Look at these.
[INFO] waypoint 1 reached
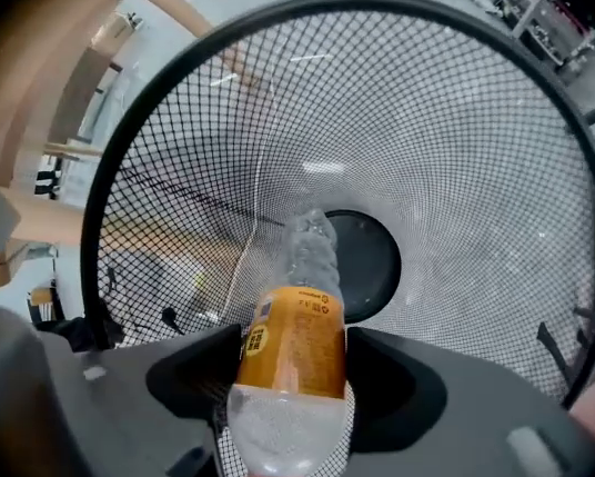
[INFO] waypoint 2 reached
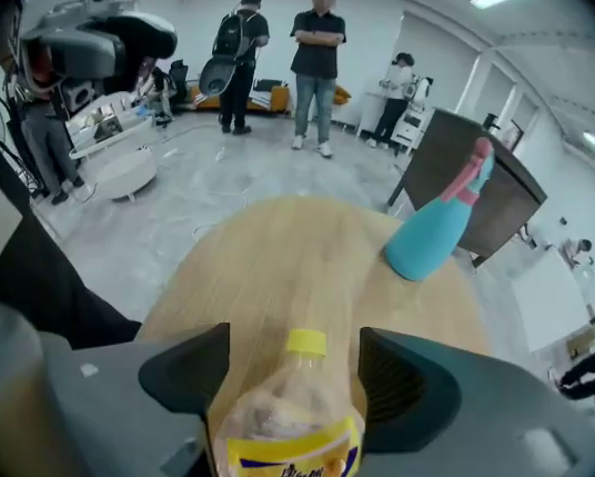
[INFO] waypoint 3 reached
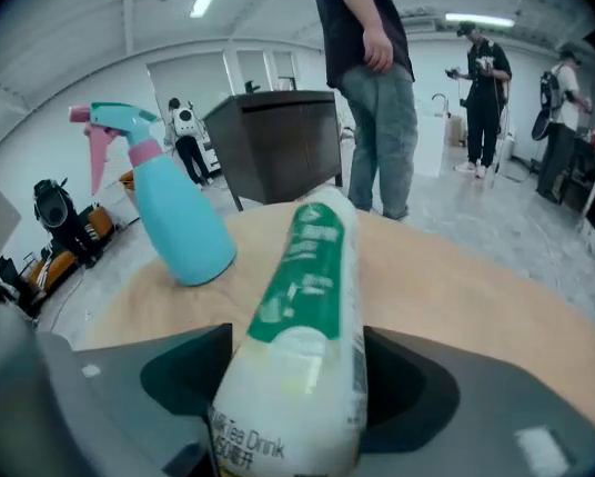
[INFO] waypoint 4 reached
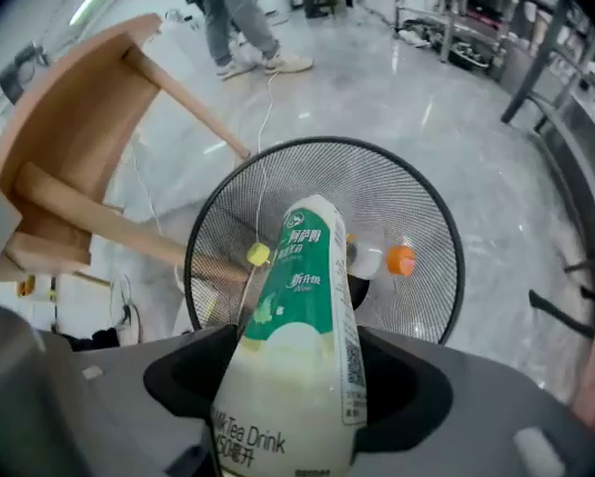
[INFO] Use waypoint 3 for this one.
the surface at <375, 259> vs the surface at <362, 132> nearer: the surface at <375, 259>
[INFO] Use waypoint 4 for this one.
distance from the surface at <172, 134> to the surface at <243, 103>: 0.475 meters
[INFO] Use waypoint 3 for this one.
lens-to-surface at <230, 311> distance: 0.123 meters
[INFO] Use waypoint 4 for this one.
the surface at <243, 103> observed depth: 0.653 meters
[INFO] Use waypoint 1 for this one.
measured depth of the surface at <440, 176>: 0.263 meters
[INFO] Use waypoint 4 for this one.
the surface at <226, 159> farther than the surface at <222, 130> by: 0.151 meters
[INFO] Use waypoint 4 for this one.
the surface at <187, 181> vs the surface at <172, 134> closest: the surface at <187, 181>
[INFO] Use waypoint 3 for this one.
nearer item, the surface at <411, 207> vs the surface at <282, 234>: the surface at <282, 234>
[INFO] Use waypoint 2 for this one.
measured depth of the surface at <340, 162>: 1.525 meters
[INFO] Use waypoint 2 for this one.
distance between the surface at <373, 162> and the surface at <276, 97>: 1.828 meters
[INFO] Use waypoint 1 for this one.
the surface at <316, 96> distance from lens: 0.287 meters
